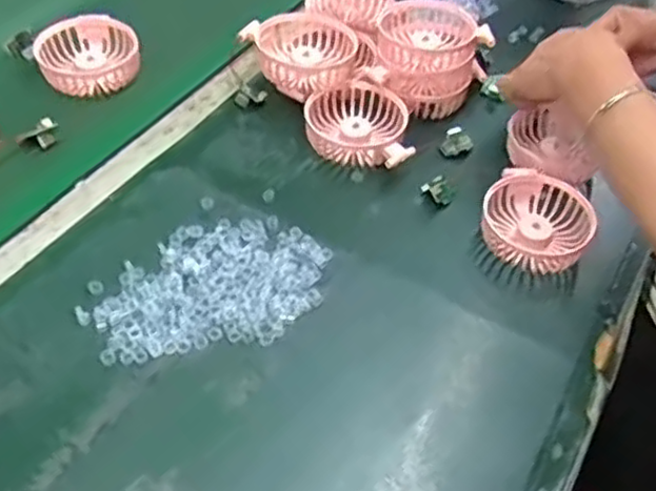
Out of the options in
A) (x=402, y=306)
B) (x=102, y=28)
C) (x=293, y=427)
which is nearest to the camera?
(x=293, y=427)

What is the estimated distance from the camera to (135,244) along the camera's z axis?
591 mm

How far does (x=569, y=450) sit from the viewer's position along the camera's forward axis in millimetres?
486

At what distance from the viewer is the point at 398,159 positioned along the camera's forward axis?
0.635 metres

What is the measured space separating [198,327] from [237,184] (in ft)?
0.493

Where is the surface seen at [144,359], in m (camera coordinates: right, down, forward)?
(-0.123, 0.077, 0.525)

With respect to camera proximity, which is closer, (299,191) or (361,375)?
(361,375)

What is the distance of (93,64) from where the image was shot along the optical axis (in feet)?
2.411

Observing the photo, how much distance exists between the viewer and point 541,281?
1.896 feet

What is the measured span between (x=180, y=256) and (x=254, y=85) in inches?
7.76

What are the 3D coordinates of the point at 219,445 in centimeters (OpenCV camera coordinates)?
(-6.8, 12.6, 48.3)

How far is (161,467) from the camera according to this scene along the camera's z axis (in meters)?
0.475

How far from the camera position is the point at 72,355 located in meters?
0.524

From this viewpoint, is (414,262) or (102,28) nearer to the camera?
(414,262)

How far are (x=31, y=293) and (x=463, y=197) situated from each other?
1.129 feet

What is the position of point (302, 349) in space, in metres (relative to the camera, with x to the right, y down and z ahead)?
(-0.017, 0.073, 0.533)

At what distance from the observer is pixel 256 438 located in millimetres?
486

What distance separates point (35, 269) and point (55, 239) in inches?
1.39

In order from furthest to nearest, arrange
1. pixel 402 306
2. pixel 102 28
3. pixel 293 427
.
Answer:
pixel 102 28, pixel 402 306, pixel 293 427

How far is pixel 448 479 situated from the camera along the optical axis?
1.552ft

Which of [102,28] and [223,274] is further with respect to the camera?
[102,28]

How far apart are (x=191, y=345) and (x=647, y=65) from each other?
555 millimetres

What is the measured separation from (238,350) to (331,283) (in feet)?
0.284
